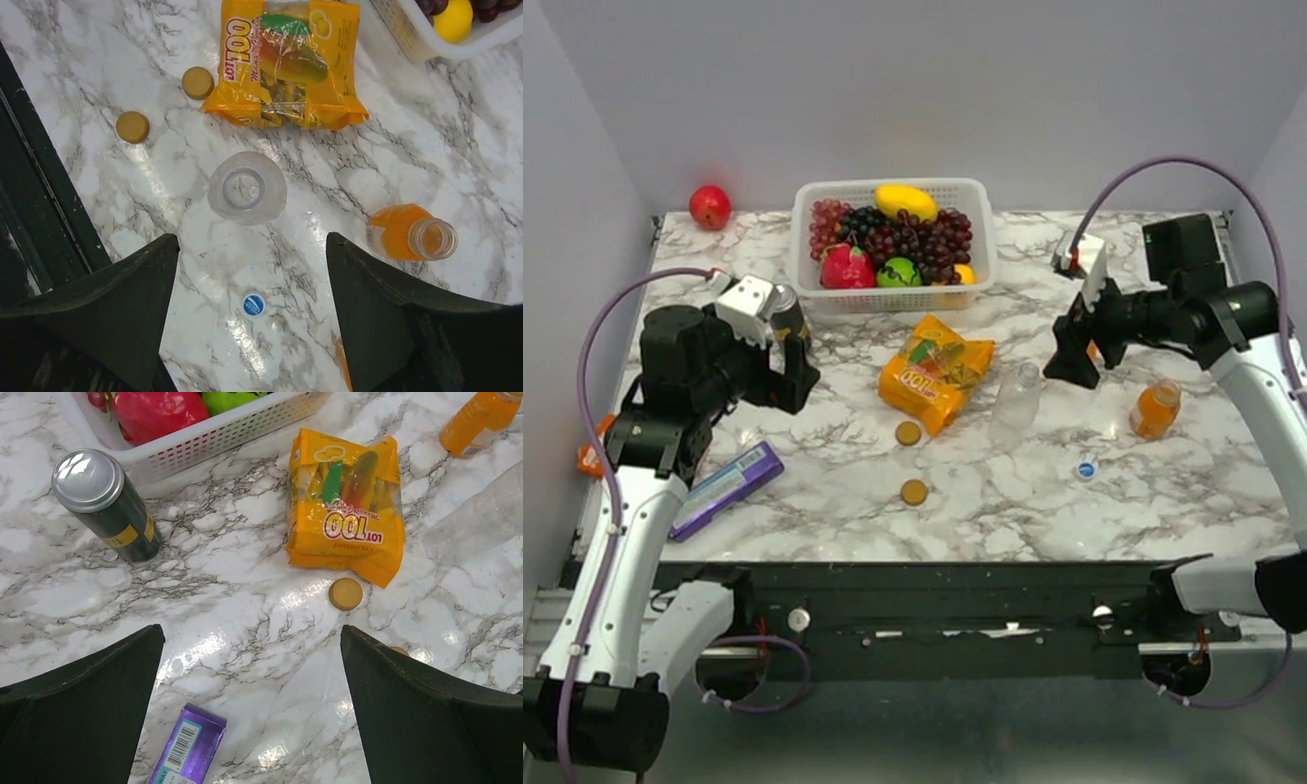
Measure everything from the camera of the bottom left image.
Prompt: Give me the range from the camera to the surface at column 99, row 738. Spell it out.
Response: ninety-five millimetres

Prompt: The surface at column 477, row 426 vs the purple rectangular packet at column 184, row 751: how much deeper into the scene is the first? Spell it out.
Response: one hundred nine millimetres

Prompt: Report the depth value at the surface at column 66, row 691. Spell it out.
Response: seventy-nine millimetres

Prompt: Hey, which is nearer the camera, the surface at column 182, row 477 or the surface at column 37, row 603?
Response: the surface at column 37, row 603

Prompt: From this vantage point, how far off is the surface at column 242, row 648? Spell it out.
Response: three hundred seventy-five millimetres

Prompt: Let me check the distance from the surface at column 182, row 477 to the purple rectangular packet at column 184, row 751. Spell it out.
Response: three hundred twenty-seven millimetres

